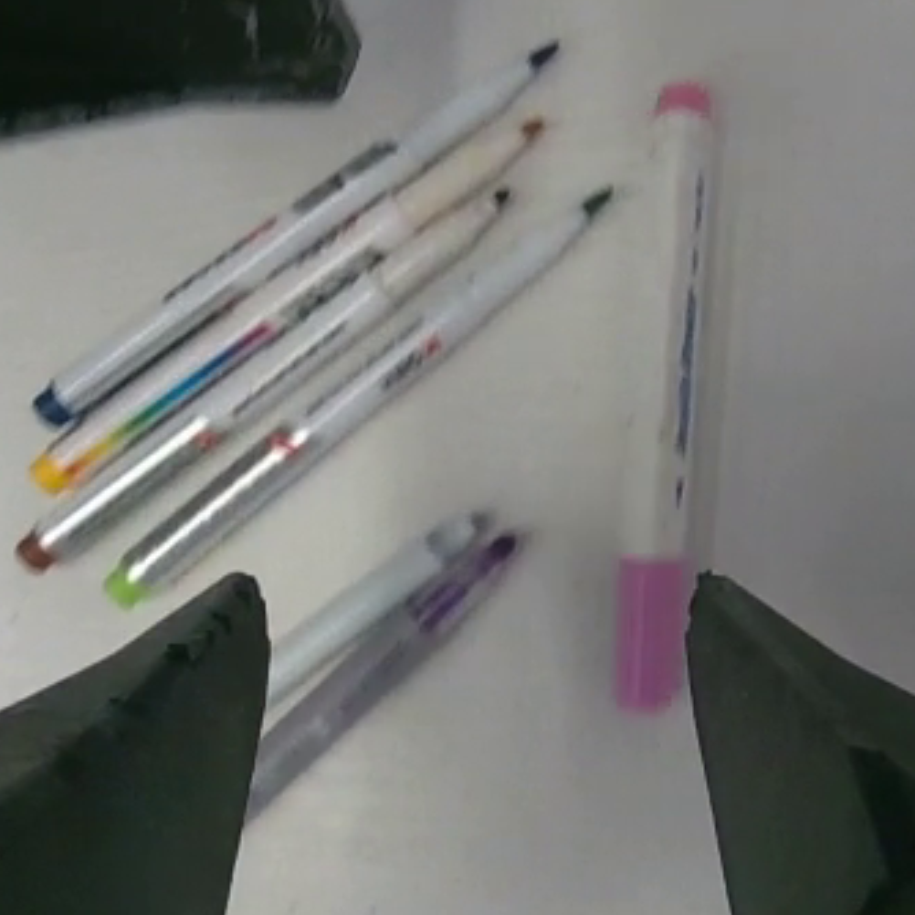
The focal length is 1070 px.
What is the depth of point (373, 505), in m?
0.226
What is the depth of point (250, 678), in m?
0.138
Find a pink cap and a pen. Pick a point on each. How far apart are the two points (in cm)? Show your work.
Pink cap: at (653, 587), depth: about 20.7 cm
Pen: at (384, 165), depth: about 22.4 cm
Gap across the image: about 10.2 cm
Depth gap = 22.4 - 20.7 = 1.7 cm
Total distance = sqrt(gap across the image^2 + depth gap^2) = sqrt(10.2^2 + 1.7^2) = 10.3 cm
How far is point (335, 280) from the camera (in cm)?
22.3
